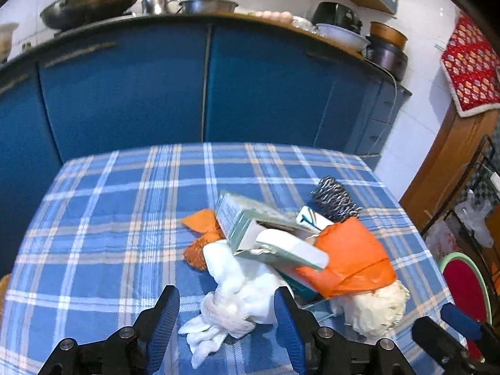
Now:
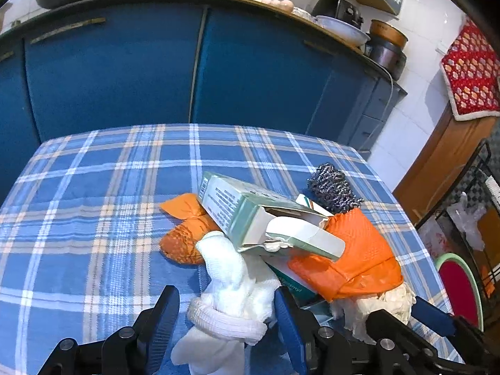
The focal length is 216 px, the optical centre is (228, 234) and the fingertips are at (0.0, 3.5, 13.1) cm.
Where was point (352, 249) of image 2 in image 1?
[346, 253]
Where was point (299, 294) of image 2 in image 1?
[303, 293]
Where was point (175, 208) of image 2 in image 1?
[196, 223]
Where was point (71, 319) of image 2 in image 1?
[106, 318]
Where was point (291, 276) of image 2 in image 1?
[294, 278]
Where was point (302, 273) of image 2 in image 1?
[303, 275]
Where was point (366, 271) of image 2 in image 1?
[359, 272]
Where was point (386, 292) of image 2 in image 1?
[379, 289]
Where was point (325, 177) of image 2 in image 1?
[326, 189]
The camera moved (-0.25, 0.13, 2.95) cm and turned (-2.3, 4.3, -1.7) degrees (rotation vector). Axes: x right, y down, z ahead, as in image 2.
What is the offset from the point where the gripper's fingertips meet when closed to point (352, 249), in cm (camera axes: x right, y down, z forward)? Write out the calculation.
Same point in image 1: (346, 253)
Lens distortion: significant, but it mostly cancels in the depth
Without the rotation = (346, 253) rotated by (2.3, -4.3, 1.7) degrees = (325, 247)
Shift in x = 325 - 352 = -27 px
Pixels from centre = 325 - 228 = 97 px
Depth = (focal length * move right - pixels from centre * move ahead) / shift = (216 * (-0.25) - 97 * 2.95) / (-27) = (-54 - 286.15) / (-27) = -340.15 / (-27) = 12.6 cm
Right of the camera: about 8.2 cm
Down from the camera: about 1.0 cm
Offset = (right, down, depth) - fingertips = (8.2, 1.0, 12.6) - (0.0, 3.5, 13.1) = (8.2, -2.5, -0.5) cm
Between the fingers? no
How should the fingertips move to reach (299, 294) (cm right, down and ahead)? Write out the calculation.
Same point in image 1: (303, 293)
Lens distortion: small
Without the rotation = (303, 293) rotated by (2.3, -4.3, 1.7) degrees = (283, 284)
Shift in x = 283 - 299 = -16 px
Pixels from centre = 283 - 228 = 55 px
Depth = (focal length * move right - pixels from centre * move ahead) / shift = (216 * (-0.25) - 55 * 2.95) / (-16) = (-54 - 162.25) / (-16) = -216.25 / (-16) = 13.5 cm
Right of the camera: about 4.8 cm
Down from the camera: about 4.0 cm
Offset = (right, down, depth) - fingertips = (4.8, 4.0, 13.5) - (0.0, 3.5, 13.1) = (4.8, 0.5, 0.4) cm
Between the fingers? maybe
